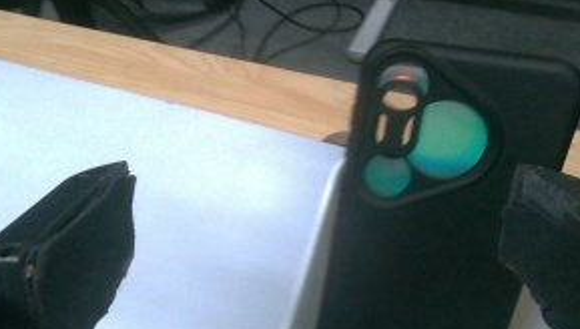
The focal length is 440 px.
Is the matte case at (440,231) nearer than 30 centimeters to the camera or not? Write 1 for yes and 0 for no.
1
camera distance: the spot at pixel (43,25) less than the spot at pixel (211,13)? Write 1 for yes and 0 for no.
1
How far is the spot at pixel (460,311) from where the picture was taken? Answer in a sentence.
I'd estimate 18.3 centimeters.
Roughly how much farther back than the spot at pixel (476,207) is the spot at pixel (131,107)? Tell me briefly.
Around 19.2 centimeters deeper.
